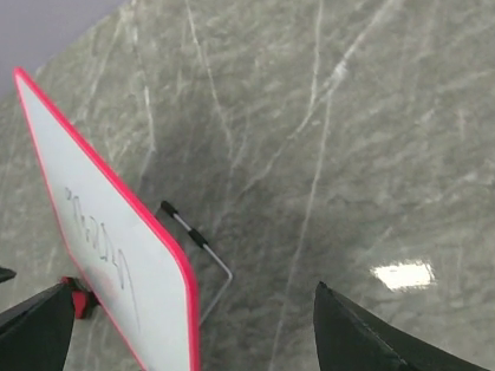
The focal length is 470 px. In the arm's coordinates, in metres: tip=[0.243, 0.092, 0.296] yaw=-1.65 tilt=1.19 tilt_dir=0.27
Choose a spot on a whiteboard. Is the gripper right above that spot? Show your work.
Whiteboard: pixel (125, 255)
Going straight down, the gripper lands at: (442, 314)
Gap right in the image ≈ -0.198 m
Gap up in the image ≈ 0.046 m
Image right, in the arm's axes = (cos(yaw), sin(yaw)) = (cos(-1.65), sin(-1.65)) = (-0.079, -0.997)
Image up, in the arm's axes = (-sin(yaw), cos(yaw)) = (0.997, -0.079)
Move = gap right * image right + gap up * image up = -0.198 * (-0.079, -0.997) + 0.046 * (0.997, -0.079) = (0.062, 0.194) m
Goal = tip + move = (0.243, 0.092) + (0.062, 0.194) = (0.305, 0.286) m
Length of the move = sqrt(0.062^2 + 0.194^2) = 0.204 m
Lined up (within 0.02 m)? 0.204 >= 0.02, so no
